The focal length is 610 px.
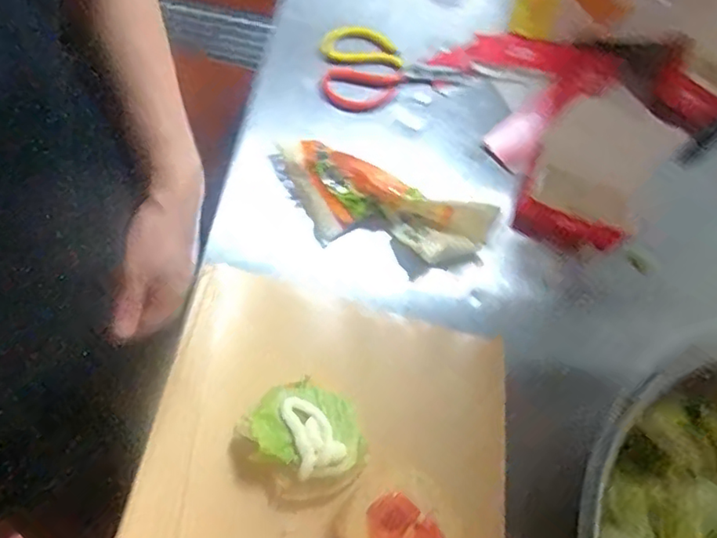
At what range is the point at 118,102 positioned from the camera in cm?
49.5

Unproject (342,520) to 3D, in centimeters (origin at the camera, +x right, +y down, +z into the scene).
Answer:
(-1.5, 22.6, 55.0)

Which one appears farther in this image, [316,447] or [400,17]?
[400,17]

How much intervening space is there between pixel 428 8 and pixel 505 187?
0.930 feet

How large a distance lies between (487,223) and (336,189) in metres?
0.161

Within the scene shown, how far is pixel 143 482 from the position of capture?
1.796 feet

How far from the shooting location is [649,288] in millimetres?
953

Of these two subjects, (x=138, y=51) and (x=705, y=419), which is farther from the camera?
(x=705, y=419)

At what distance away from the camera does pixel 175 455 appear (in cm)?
56.0

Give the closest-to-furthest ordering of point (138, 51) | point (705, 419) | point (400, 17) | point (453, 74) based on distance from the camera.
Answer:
point (138, 51), point (705, 419), point (453, 74), point (400, 17)

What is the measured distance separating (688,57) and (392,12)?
368mm

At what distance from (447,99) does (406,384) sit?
1.141ft

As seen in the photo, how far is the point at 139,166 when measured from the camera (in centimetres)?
51.1

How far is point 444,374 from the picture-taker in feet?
2.014

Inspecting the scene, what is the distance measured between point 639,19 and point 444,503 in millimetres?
613

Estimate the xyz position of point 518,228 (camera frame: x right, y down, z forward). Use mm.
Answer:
(184, -47, 723)

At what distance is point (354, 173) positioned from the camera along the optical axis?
64.2cm

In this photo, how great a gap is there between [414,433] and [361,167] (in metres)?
0.276

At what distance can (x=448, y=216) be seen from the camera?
65.3 centimetres

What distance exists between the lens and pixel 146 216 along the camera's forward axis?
1.701 feet

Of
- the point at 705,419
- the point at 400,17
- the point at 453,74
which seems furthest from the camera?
the point at 400,17

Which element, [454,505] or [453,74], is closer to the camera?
[454,505]

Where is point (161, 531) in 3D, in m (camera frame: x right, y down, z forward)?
(-0.179, 0.238, 0.544)
